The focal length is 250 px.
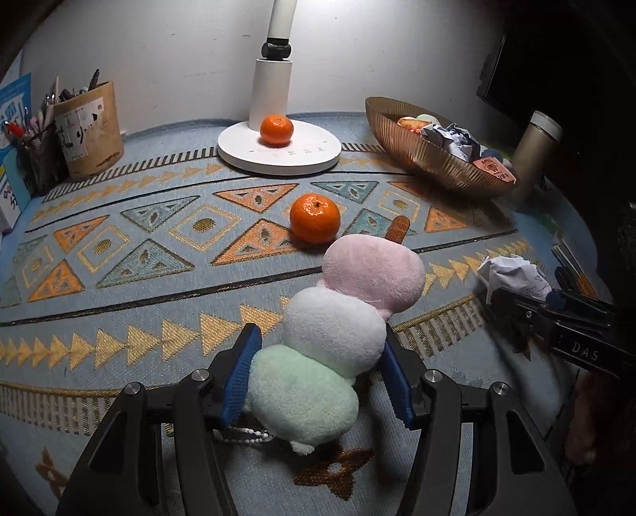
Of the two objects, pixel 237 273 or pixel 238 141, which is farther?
pixel 238 141

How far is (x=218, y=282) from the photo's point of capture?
6.13 inches

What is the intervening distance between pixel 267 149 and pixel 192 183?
0.092 m

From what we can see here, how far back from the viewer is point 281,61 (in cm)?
21.4

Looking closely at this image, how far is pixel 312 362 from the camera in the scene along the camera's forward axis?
0.324 ft

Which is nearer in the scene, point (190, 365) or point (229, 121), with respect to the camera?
point (190, 365)

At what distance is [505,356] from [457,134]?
281mm

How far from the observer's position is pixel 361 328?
0.103 m

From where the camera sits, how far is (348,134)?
362 millimetres

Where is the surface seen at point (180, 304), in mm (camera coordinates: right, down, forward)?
(-87, 25, 140)

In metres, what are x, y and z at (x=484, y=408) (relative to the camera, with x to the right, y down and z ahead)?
(0.058, 0.049, 0.058)

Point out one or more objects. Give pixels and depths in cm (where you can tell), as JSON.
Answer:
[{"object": "tan paper-wrapped holder", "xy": [89, 131]}, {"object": "dark mesh cup", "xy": [39, 159]}, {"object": "pale wall", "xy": [158, 51]}, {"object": "white desk lamp", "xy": [274, 99], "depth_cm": 25.0}, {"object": "patterned woven mat", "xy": [119, 254], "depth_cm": 15.2}]

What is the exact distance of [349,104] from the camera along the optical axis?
35.9 centimetres

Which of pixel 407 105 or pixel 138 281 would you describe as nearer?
pixel 138 281

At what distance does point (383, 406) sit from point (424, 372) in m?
0.064

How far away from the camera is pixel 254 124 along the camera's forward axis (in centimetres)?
27.5

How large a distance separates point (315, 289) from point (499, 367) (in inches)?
6.62

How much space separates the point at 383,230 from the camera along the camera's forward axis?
0.218 m
